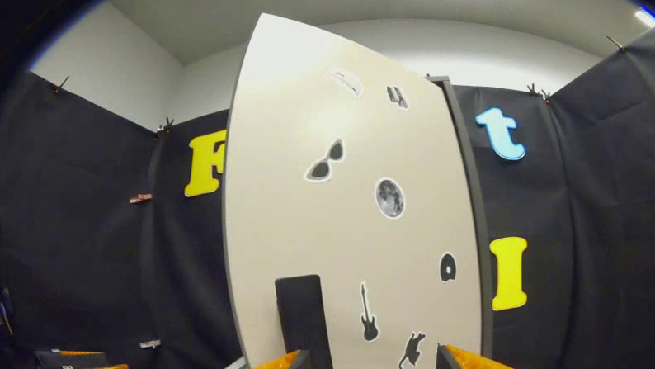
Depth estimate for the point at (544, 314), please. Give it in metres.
0.287 metres
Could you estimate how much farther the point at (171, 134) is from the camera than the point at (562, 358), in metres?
0.310 metres
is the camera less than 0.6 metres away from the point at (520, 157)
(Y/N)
Y
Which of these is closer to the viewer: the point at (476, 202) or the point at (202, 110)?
the point at (476, 202)
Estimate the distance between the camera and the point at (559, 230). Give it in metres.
0.326 metres
